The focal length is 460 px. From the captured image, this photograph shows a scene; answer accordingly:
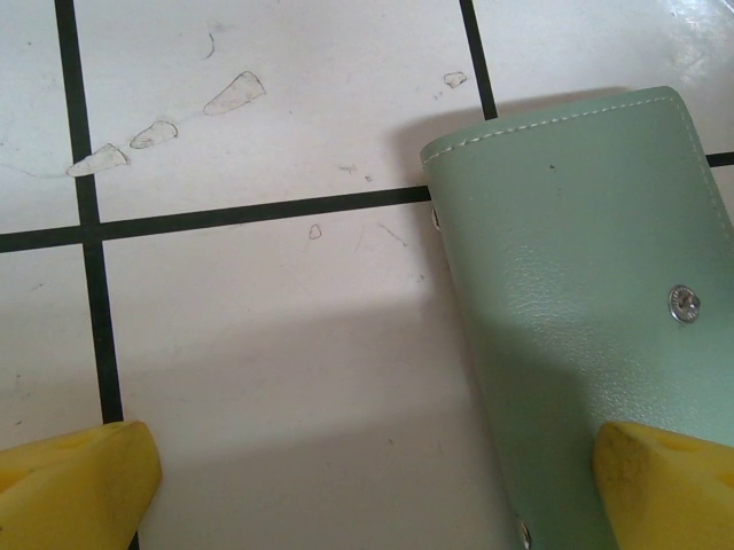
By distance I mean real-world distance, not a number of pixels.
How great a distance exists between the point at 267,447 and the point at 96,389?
0.037m

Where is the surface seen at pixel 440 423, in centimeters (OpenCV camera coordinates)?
(1.8, 3.4, 10.7)

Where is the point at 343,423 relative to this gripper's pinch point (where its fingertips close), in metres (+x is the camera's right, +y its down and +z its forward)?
(-0.006, -0.001, 0.008)

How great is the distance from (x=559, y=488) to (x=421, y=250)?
60 mm

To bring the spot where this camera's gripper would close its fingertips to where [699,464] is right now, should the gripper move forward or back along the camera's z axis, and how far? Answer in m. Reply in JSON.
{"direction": "back", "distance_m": 0.023}

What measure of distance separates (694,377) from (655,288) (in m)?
0.021

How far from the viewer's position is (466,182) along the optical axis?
9.8 cm

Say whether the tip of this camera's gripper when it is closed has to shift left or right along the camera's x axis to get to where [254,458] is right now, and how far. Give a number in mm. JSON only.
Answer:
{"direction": "left", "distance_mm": 25}

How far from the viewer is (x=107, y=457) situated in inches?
3.16

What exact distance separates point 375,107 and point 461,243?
4.3 cm

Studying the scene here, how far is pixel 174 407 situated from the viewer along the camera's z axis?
0.096 m

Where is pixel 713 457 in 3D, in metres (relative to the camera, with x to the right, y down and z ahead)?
(0.057, 0.030, 0.074)

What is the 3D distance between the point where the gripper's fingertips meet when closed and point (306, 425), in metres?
0.016

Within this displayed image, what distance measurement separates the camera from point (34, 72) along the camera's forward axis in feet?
0.324

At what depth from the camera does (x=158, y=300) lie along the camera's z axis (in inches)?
3.85

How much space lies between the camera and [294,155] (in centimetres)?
10.8

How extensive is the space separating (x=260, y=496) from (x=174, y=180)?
72mm

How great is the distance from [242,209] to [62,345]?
0.047 metres

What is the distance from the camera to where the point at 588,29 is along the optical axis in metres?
0.132

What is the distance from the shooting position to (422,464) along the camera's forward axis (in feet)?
0.343

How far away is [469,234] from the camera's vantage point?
0.321 ft

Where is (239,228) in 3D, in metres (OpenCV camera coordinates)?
(-0.029, -0.011, 0.103)
